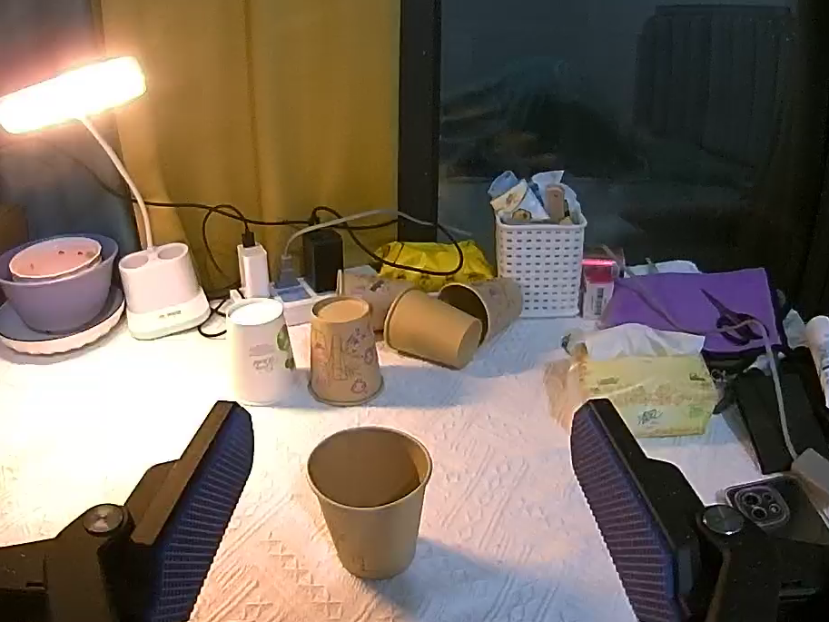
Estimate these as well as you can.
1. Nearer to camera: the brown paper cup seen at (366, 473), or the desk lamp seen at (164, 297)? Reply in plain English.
Closer: the brown paper cup
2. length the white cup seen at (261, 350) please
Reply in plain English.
Best guess, 9.7 cm.
